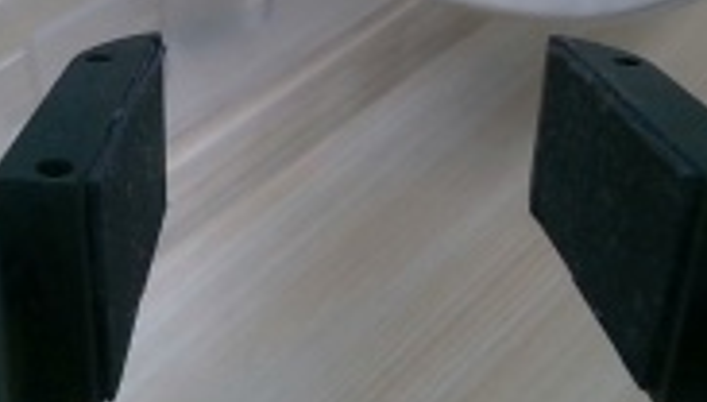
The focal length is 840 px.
sensor-to-pixel <581, 160> distance (centimetres)	10.2
pixel <218, 253> distance from pixel <5, 102> (centimetres)	7.4
pixel <5, 102> or pixel <276, 125> in front	pixel <5, 102>
pixel <372, 175> distance from lens (centimetres)	25.8
point-to-point distance pixel <581, 160>–pixel <403, 13> (centimetres)	20.6
pixel <403, 13> camera distance (centimetres)	29.8
distance from camera to pixel <453, 287> (centimetres)	23.9
